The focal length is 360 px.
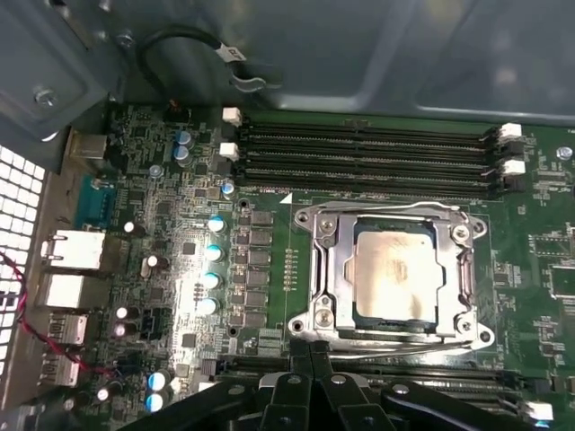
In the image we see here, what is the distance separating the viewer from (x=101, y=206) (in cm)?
18.5

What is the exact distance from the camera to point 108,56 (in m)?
0.150

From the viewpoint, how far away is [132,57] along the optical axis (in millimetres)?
163

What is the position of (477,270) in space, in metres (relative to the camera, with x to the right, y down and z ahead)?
(0.100, 0.027, 0.185)

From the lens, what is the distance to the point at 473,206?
193 millimetres

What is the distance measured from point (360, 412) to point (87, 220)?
0.520 ft

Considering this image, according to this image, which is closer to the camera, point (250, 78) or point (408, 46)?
point (408, 46)

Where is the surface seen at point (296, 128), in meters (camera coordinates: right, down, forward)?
(0.006, -0.050, 0.198)

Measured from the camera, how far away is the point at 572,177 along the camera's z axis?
197 millimetres

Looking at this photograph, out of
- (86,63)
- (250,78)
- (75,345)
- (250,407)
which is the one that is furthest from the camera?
(250,78)

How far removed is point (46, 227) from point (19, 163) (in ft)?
0.099

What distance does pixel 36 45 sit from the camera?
4.63 inches

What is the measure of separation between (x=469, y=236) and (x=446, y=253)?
0.016m

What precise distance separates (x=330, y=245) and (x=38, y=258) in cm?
13.4

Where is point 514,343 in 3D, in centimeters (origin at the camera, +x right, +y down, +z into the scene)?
(11.5, 6.2, 17.7)

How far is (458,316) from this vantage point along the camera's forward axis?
174mm

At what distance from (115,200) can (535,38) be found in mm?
209

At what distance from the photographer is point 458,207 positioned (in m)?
0.189

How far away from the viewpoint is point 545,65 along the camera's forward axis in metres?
0.158

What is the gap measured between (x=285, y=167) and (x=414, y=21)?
90 millimetres

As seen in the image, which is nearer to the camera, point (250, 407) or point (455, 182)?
point (250, 407)

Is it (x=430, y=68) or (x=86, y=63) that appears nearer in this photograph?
(x=86, y=63)

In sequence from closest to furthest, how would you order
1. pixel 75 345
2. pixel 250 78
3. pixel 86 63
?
pixel 86 63
pixel 75 345
pixel 250 78
